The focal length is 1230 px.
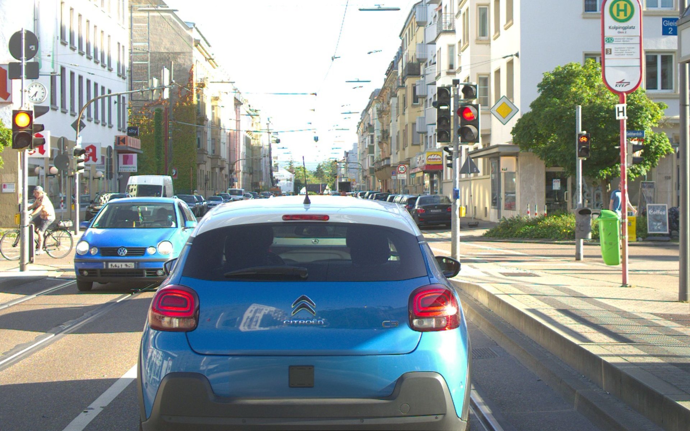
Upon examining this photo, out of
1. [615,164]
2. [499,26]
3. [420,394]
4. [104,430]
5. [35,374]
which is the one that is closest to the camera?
[420,394]

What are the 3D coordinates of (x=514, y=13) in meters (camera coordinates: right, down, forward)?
(7.45, -8.51, 53.38)

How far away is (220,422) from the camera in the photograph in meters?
5.83

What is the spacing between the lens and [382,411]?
228 inches

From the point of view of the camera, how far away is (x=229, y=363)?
5.84 metres

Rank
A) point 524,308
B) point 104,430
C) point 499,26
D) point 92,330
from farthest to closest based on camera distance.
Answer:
point 499,26, point 92,330, point 524,308, point 104,430

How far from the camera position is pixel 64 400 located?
9017 mm

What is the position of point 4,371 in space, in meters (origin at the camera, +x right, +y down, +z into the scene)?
(-2.96, 1.40, 10.78)

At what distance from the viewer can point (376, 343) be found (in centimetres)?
588

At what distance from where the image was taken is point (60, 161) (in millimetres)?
54387

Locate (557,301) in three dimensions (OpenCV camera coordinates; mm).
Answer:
(2373, 991, 13606)

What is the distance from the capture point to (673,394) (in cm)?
735

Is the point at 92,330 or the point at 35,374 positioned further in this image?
the point at 92,330

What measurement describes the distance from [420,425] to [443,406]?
0.15 meters

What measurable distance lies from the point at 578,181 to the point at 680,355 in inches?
1609

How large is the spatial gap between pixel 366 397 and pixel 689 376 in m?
3.05

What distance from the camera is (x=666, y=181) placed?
162ft

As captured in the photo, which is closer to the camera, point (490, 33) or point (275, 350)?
point (275, 350)

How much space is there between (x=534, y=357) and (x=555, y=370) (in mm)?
959

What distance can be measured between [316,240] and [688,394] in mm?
2594

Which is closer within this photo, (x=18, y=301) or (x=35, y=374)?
(x=35, y=374)

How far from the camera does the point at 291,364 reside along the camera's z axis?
19.1 ft

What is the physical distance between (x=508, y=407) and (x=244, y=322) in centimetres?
350
